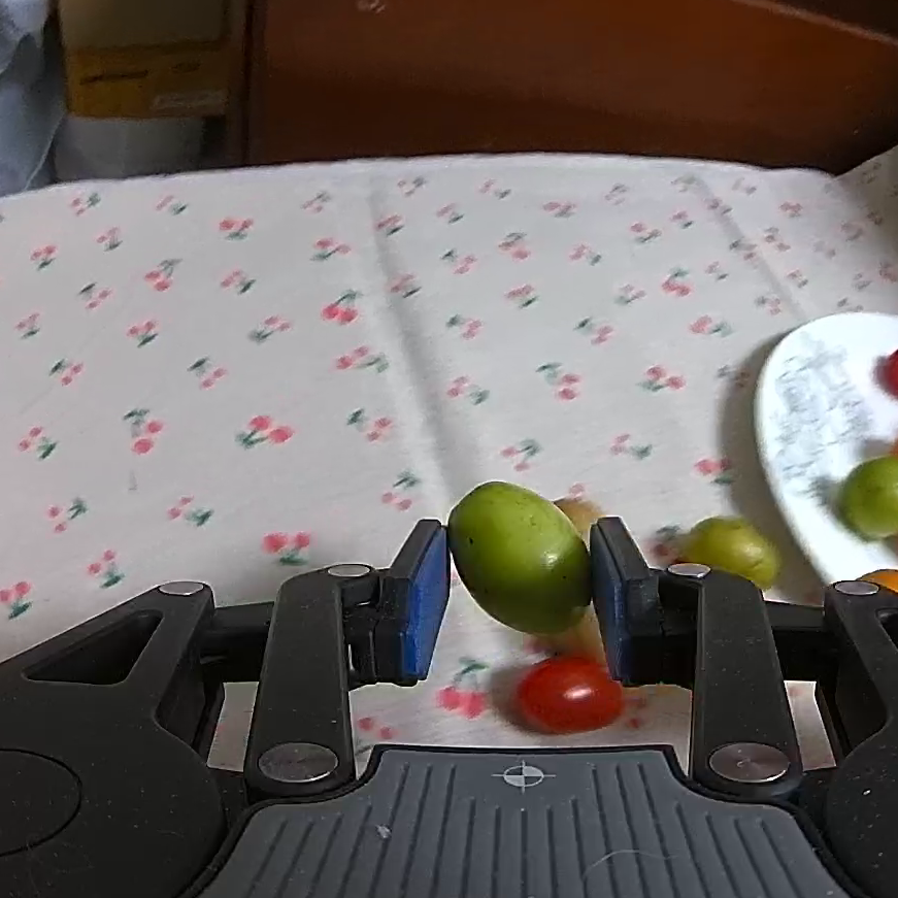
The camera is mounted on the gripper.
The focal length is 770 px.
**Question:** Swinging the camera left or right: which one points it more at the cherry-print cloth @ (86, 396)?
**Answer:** left

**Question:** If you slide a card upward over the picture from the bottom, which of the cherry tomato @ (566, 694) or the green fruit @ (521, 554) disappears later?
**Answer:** the green fruit

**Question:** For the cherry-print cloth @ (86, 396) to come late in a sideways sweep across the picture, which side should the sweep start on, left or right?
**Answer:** right

